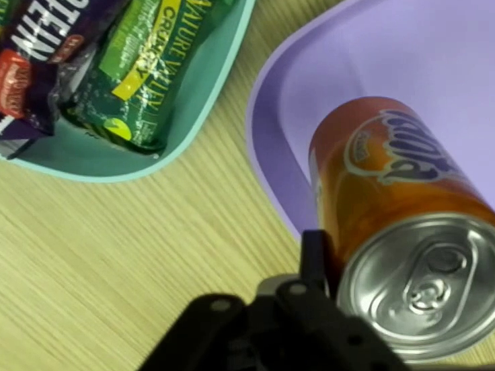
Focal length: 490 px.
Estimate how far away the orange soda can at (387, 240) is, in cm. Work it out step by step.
Physical span ≈ 5.2 cm
Opposite edges: (339, 280), (466, 177)
Apparent span = sqrt((466 - 339)^2 + (280 - 177)^2) = 164 px
Distance = focal length * physical span / apparent span = 490 * 5.2 / 164 = 15.5 cm
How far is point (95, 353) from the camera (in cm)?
36.8
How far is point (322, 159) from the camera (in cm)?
19.3
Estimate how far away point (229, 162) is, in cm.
29.4
